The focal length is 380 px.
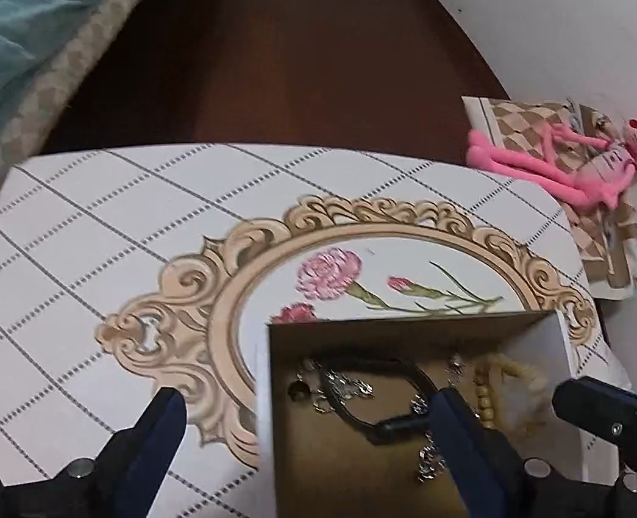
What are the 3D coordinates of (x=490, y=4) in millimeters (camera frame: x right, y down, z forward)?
(660, -988, 1080)

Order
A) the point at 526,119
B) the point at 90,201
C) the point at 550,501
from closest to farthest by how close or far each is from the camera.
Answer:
the point at 550,501 < the point at 90,201 < the point at 526,119

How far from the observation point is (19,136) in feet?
0.99

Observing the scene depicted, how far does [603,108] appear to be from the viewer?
2.252ft

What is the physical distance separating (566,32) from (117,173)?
1158mm

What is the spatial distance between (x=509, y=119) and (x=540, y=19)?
0.51m

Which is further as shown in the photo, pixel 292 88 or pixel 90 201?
pixel 292 88

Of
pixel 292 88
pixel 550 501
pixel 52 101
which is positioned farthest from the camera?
pixel 292 88

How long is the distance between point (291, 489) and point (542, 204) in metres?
0.35

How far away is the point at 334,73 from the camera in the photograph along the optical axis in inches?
43.39

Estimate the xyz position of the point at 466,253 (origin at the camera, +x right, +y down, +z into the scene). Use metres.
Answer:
(0.120, -0.006, 0.288)

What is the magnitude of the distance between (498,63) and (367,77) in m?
0.51

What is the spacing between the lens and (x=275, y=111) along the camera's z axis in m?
0.97

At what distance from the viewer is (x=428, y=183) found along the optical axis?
1.036 ft

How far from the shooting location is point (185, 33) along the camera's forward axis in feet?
3.70

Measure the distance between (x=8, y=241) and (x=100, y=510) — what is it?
281 millimetres

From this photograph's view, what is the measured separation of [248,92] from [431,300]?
0.94 meters

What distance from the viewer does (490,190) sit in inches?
12.90

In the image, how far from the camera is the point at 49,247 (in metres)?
0.23

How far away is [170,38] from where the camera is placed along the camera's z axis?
3.613 ft

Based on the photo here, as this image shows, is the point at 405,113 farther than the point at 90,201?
Yes

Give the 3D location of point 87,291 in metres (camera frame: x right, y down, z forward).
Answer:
(-0.161, 0.020, 0.225)

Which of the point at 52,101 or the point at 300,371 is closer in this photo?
the point at 300,371
